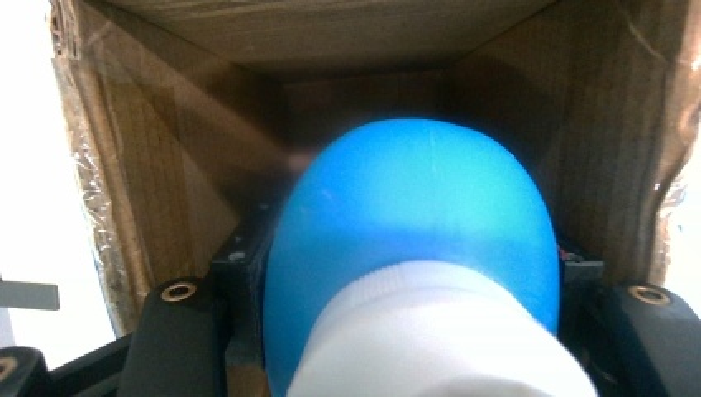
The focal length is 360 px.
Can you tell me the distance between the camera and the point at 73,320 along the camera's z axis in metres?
0.269

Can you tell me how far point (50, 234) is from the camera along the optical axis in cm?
25.4

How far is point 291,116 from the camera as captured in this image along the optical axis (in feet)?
0.706

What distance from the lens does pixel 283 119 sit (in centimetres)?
20.6

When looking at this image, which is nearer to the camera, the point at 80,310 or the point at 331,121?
the point at 331,121

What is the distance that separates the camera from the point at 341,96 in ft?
0.705

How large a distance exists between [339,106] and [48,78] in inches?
7.47

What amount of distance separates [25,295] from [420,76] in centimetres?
32.2

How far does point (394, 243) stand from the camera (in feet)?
0.213

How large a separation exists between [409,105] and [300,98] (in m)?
0.066

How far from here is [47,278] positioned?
26.2cm

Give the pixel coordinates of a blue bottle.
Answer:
[414,224]

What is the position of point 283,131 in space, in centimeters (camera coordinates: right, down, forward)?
(-3.9, -3.9, 20.7)

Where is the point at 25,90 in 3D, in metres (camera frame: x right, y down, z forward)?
(-0.213, -0.071, 0.233)

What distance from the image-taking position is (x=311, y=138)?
22.1 cm

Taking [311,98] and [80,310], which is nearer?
[311,98]

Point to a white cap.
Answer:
(430, 339)

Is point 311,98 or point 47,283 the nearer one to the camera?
point 311,98
